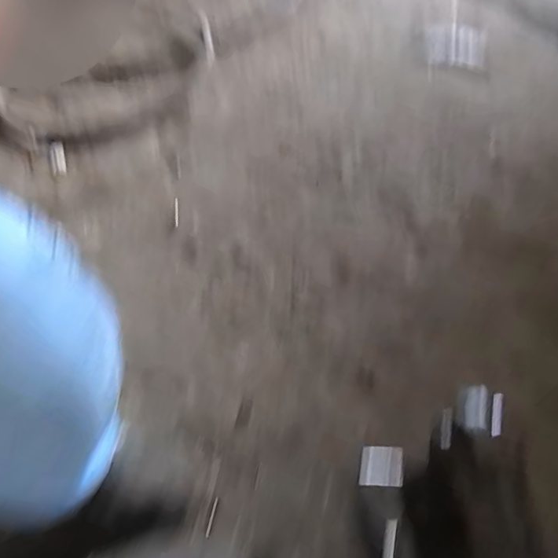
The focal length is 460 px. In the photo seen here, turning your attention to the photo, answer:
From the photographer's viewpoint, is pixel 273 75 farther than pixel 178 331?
Yes

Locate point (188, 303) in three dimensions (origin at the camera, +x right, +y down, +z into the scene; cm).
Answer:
(-13.4, 3.7, 69.0)

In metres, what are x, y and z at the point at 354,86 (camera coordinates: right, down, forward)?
(0.176, -0.448, 1.088)

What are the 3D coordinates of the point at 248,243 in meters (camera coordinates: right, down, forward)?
(-0.049, -0.057, 0.753)

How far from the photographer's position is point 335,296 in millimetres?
662

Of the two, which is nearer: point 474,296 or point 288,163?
point 474,296

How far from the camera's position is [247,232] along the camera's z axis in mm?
770

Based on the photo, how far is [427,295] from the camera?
654 millimetres

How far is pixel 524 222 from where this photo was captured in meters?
0.73

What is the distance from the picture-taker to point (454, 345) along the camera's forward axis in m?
0.60

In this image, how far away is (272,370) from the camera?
1.996 feet

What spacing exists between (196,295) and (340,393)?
0.854 ft

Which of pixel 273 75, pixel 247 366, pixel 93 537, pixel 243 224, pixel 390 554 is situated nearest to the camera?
pixel 93 537

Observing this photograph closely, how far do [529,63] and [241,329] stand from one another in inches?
43.51

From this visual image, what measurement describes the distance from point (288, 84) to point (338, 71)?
0.13 metres

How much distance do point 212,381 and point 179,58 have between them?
3.157 feet

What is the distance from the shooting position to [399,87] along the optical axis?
3.419ft

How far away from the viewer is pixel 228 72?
1135 mm

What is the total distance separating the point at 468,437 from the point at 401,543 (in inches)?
5.52

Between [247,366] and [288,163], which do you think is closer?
[247,366]

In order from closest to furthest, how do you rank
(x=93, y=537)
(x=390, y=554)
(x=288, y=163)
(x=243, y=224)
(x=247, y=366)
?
1. (x=93, y=537)
2. (x=390, y=554)
3. (x=247, y=366)
4. (x=243, y=224)
5. (x=288, y=163)

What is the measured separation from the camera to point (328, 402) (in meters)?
0.58

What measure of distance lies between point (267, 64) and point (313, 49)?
0.408 feet
